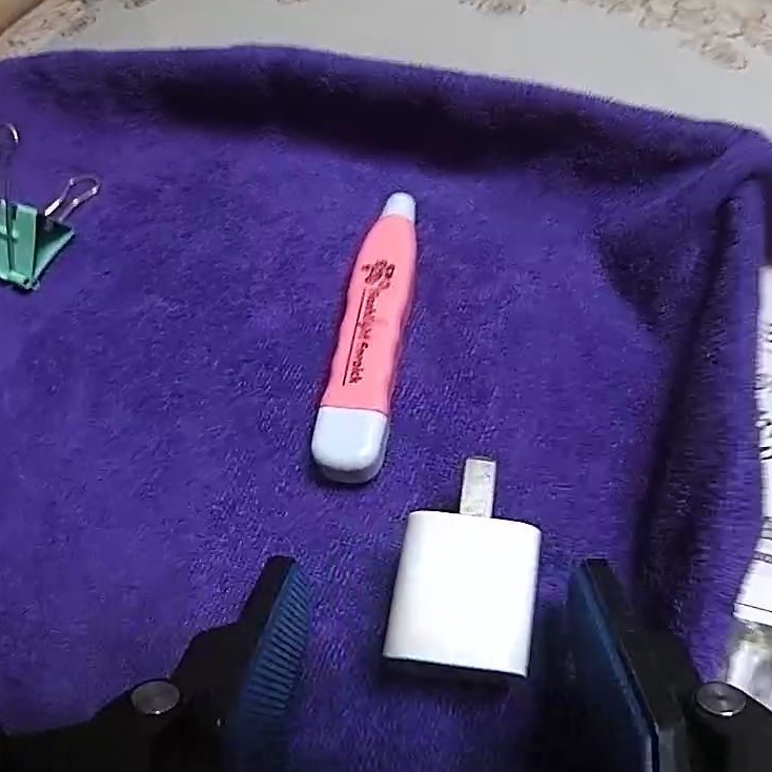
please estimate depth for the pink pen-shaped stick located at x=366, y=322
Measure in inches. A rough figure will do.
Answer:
6 in
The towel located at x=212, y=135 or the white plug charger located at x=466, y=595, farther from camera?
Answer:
The towel
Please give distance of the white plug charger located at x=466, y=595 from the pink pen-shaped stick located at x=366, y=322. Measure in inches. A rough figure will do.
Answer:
3 in
